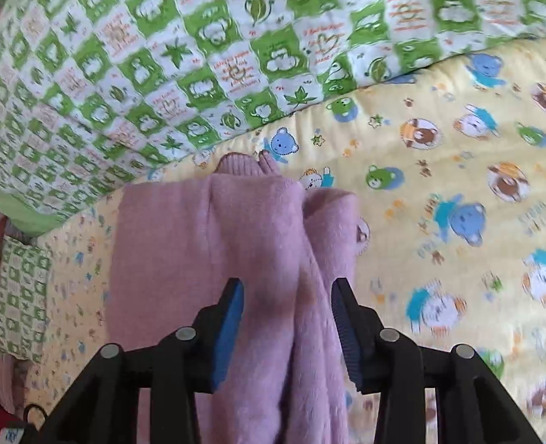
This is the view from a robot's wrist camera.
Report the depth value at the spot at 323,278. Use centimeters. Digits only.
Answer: 15.0
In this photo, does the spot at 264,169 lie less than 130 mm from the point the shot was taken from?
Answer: No
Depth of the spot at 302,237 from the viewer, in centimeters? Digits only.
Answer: 15.6
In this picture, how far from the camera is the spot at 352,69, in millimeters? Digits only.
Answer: 188
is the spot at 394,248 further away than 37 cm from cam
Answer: No
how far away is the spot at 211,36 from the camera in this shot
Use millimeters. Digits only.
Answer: 171
